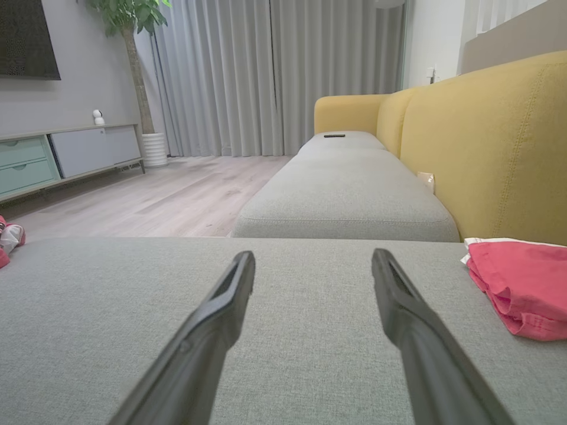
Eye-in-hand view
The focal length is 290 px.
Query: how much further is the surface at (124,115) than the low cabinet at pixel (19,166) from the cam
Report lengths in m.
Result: approx. 1.41 m
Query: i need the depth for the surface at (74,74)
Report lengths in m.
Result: approx. 2.79 m
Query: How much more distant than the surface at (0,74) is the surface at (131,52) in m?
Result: approx. 1.14 m
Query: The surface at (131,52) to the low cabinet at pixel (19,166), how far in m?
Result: approx. 1.85 m
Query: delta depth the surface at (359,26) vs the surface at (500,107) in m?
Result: approx. 2.78 m
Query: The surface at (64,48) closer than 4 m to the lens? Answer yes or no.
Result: yes
